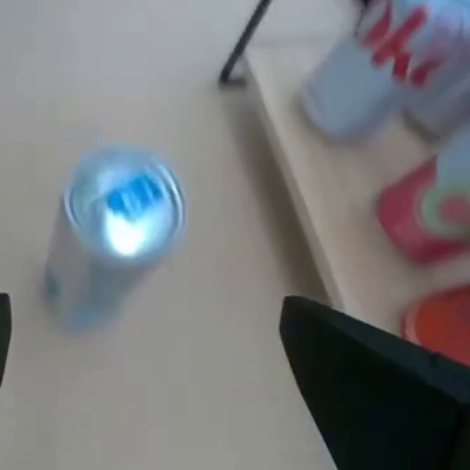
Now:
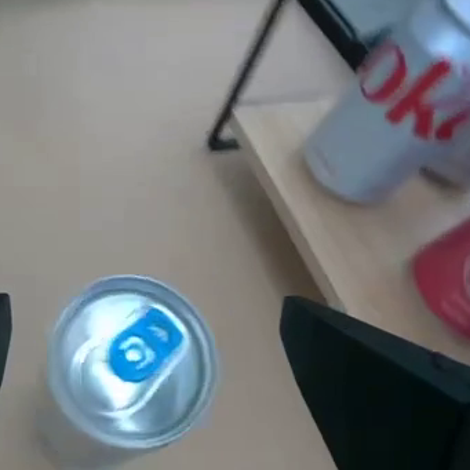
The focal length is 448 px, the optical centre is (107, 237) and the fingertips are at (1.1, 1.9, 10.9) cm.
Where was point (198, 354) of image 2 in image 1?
[174, 207]
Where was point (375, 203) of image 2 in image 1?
[356, 143]
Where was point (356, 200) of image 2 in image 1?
[340, 140]
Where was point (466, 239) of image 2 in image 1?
[422, 177]
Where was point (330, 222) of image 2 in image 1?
[315, 159]
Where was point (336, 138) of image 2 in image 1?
[330, 79]
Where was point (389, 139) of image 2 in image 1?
[372, 82]
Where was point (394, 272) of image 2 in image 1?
[361, 205]
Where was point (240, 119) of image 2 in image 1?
[250, 59]
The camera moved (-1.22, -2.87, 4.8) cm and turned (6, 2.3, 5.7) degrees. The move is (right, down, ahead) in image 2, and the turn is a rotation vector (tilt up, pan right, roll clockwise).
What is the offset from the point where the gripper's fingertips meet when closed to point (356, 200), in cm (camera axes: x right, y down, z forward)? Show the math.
In image 1: (340, 140)
Lens distortion: small
Without the rotation = (340, 140) rotated by (-6, -2.3, -5.7) degrees = (305, 169)
Parallax in x = 305 - 356 = -51 px
Pixels from centre = 305 - 107 = 198 px
Depth = (focal length × move right - pixels from centre × move ahead) / parallax = (448 × (-1.22) - 198 × 4.8) / (-51) = (-546.56 - 950.4) / (-51) = -1496.96 / (-51) = 29.4 cm
Right of the camera ≈ 16.5 cm
Down from the camera ≈ -2.4 cm
From the fingertips = (right, down, depth) - fingertips = (16.5, -2.4, 29.4) - (1.1, 1.9, 10.9) = (15.4, -4.3, 18.5) cm
Between the fingers? no
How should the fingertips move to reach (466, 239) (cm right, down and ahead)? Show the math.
In image 1: (422, 177)
Lens distortion: small
Without the rotation = (422, 177) rotated by (-6, -2.3, -5.7) degrees = (388, 196)
Parallax in x = 388 - 466 = -78 px
Pixels from centre = 388 - 107 = 281 px
Depth = (focal length × move right - pixels from centre × move ahead) / parallax = (448 × (-1.22) - 281 × 4.8) / (-78) = (-546.56 - 1348.8) / (-78) = -1895.36 / (-78) = 24.3 cm
Right of the camera ≈ 19.8 cm
Down from the camera ≈ 0.1 cm
From the fingertips = (right, down, depth) - fingertips = (19.8, 0.1, 24.3) - (1.1, 1.9, 10.9) = (18.7, -1.8, 13.4) cm
Between the fingers? no
